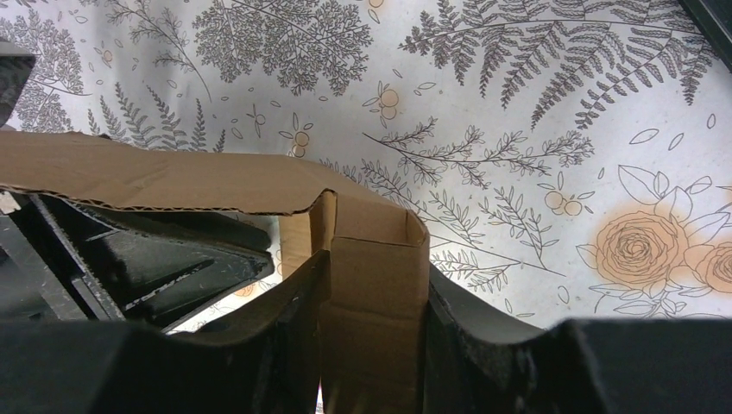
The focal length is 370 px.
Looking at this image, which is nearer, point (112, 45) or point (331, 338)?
point (331, 338)

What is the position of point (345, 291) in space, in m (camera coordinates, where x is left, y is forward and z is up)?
(0.007, 0.107, -0.023)

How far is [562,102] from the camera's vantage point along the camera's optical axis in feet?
0.611

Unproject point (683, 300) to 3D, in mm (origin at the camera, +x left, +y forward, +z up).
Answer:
(-162, 190, -46)

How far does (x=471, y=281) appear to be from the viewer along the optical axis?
22.3 centimetres

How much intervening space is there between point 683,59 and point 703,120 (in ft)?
0.096

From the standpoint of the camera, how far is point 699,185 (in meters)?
0.177

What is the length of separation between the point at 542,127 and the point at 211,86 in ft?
0.671

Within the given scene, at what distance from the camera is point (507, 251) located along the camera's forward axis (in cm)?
21.2

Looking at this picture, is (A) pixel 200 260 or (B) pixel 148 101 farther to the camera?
(B) pixel 148 101

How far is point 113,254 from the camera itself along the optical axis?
186 mm

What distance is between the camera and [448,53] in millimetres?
197

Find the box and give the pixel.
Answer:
(173, 181)

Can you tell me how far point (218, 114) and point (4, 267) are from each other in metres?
0.138

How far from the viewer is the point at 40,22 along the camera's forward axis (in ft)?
0.913

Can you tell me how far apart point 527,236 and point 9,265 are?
0.258 m

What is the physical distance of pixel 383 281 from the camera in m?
0.104
